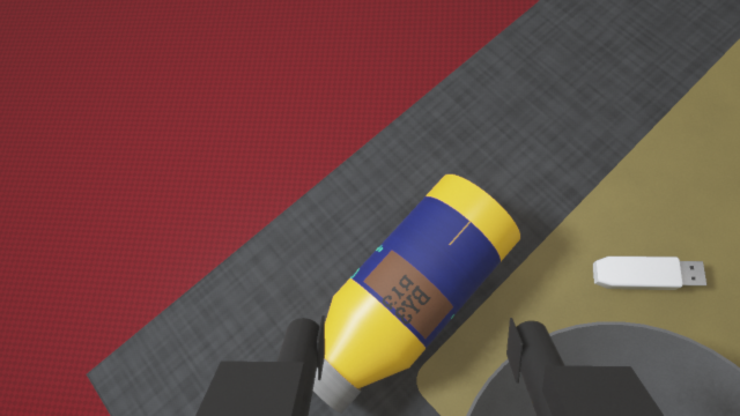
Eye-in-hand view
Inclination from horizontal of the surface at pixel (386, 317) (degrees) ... 12
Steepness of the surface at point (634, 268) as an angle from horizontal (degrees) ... 0
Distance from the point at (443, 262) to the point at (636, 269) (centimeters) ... 10.0
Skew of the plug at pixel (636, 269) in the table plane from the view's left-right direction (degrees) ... 3
